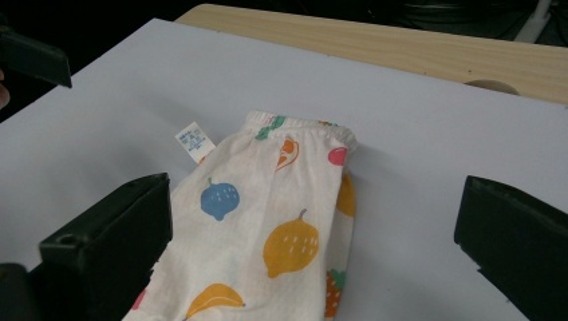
* **depth to the spot at pixel (x=83, y=197):** 11.1 in
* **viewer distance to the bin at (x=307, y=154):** not in this picture
* **viewer distance to the spot at pixel (x=433, y=74):** 11.1 in
